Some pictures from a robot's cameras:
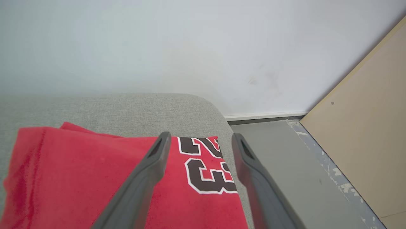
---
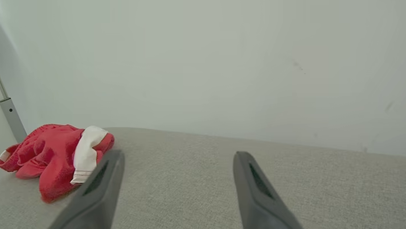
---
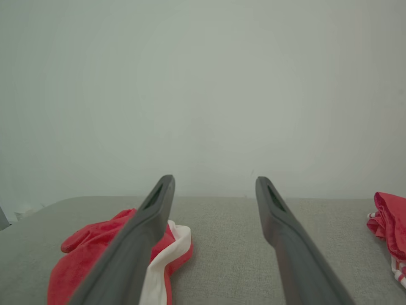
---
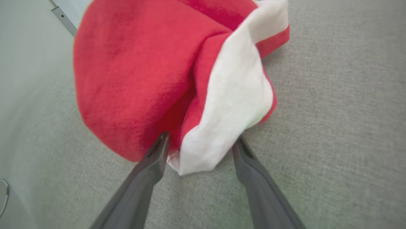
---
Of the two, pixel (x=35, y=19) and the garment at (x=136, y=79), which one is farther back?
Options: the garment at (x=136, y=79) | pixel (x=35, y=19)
pixel (x=35, y=19)
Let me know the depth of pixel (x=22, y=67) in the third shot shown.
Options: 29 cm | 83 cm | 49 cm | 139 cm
83 cm
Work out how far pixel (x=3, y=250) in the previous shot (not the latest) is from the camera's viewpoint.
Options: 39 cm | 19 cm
39 cm
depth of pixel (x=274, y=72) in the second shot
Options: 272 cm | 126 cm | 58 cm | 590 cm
58 cm
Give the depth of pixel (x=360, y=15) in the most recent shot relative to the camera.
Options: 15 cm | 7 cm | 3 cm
15 cm
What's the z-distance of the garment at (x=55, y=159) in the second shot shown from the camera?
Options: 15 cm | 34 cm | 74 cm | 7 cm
34 cm
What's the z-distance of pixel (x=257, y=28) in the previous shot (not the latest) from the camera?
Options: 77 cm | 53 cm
53 cm
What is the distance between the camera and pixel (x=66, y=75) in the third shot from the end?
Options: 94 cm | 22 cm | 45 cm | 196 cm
94 cm
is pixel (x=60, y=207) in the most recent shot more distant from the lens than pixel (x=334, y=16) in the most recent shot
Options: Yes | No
No
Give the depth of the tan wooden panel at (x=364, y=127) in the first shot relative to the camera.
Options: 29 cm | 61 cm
61 cm
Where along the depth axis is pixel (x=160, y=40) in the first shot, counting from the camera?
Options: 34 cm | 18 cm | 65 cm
34 cm
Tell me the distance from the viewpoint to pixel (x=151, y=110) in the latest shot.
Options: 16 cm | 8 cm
8 cm
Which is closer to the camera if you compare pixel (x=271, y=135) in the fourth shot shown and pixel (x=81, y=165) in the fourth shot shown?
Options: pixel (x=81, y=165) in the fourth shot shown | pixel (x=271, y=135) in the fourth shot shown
pixel (x=271, y=135) in the fourth shot shown
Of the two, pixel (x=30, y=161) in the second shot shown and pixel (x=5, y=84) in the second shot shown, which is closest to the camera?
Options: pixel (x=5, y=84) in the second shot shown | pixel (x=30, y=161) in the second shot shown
pixel (x=30, y=161) in the second shot shown
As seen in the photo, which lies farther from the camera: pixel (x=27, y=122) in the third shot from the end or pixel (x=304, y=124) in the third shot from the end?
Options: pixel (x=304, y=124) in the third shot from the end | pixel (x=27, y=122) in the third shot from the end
pixel (x=27, y=122) in the third shot from the end
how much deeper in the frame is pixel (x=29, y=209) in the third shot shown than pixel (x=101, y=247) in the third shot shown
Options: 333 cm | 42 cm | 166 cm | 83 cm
83 cm
